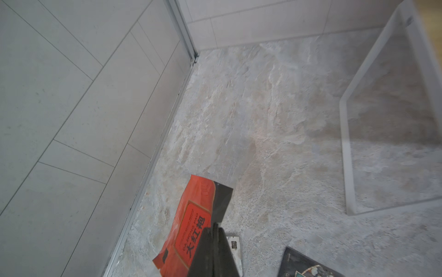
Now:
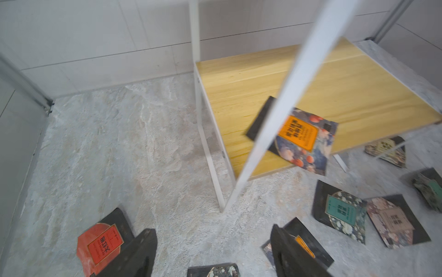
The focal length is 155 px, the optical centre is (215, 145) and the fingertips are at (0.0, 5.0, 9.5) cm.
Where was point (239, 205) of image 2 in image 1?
[379, 219]
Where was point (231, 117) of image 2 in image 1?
out of view
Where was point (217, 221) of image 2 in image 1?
[337, 221]
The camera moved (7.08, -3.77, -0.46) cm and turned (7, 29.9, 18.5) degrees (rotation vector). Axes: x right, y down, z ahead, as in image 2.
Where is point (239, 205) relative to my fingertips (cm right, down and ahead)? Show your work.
Match in image 1: (379, 219)
Lens distortion: small
Without the rotation = (379, 219) rotated by (-7, -29.9, -18.5) degrees = (277, 185)
Shift in x = 277 - 239 = 38 px
Pixels from centre = 277 - 215 = 62 px
Depth = (focal length × move right - pixels from centre × move ahead) / shift = (155 × 7.08 - 62 × (-0.46)) / 38 = (1097.4 - (-28.52)) / 38 = 1125.92 / 38 = 29.6 cm
Right of the camera ≈ 4.6 cm
Down from the camera ≈ 10.7 cm
From the fingertips = (right, down, depth) - fingertips = (4.6, 10.7, 29.6) - (0.0, 5.0, 9.5) = (4.6, 5.7, 20.1) cm
Would the fingertips close on that exact spot? no
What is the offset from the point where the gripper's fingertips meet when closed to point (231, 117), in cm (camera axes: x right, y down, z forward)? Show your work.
Match in image 1: out of view, so can't triangulate
Estimated depth ≈ 19.5 cm
Right of the camera ≈ 2.0 cm
Down from the camera ≈ -3.3 cm
From the fingertips = (right, down, depth) - fingertips = (2.0, -3.3, 19.5) - (0.0, 5.0, 9.5) = (2.0, -8.3, 10.0) cm
Would the fingertips close on that exact spot? no
